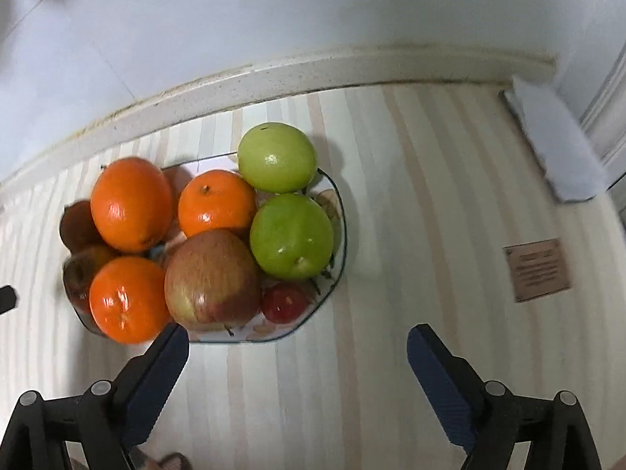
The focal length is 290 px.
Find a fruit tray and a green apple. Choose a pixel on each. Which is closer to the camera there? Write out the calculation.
Fruit tray: at (321, 189), depth ≈ 21.9 cm
Green apple: at (292, 232), depth ≈ 17.3 cm
Depths: 17.3 < 21.9
Closer to the camera: green apple
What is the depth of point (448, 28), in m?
0.215
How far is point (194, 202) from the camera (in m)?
0.197
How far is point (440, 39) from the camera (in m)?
0.231
